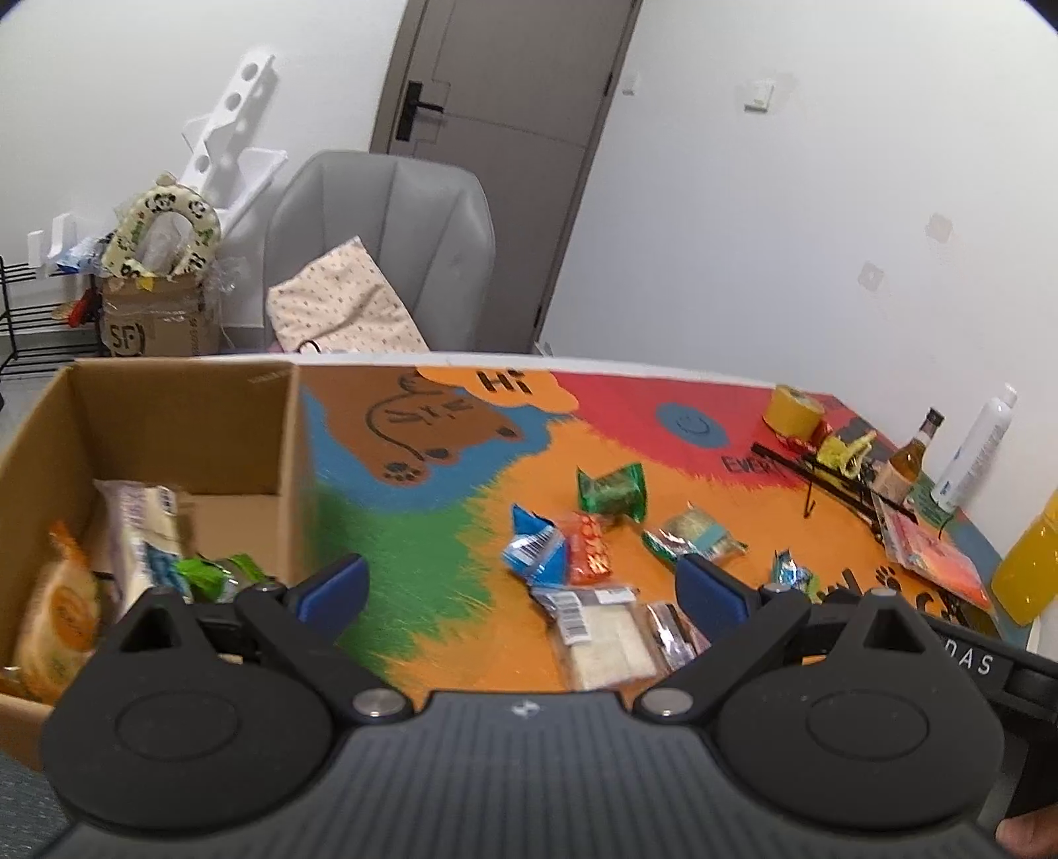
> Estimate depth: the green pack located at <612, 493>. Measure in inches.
~14.1 in
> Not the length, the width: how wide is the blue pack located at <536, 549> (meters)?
~0.038 m
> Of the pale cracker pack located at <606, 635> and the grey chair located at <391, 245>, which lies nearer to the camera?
the pale cracker pack
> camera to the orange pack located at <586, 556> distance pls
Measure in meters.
~0.309 m
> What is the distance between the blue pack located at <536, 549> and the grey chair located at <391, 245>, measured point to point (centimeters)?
~86.9 cm
